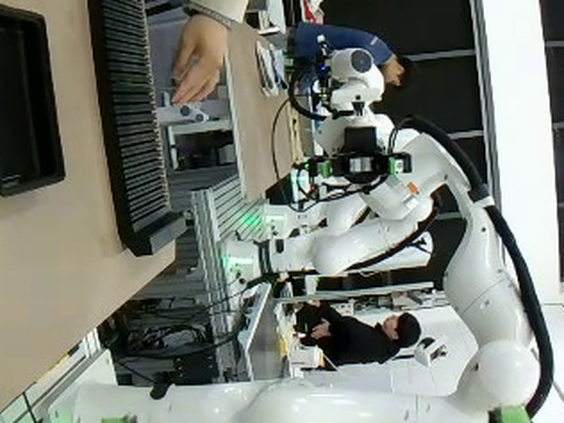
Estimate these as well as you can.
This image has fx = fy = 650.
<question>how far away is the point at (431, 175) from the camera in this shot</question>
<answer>1.07 m, roughly.</answer>
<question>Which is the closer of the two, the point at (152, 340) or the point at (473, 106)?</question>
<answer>It's the point at (152, 340).</answer>
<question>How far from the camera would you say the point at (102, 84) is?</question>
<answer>Close to 0.89 m.</answer>
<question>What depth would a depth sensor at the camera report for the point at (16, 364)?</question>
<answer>It's about 0.61 m away.</answer>
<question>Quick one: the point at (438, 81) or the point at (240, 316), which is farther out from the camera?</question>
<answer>That's the point at (438, 81).</answer>
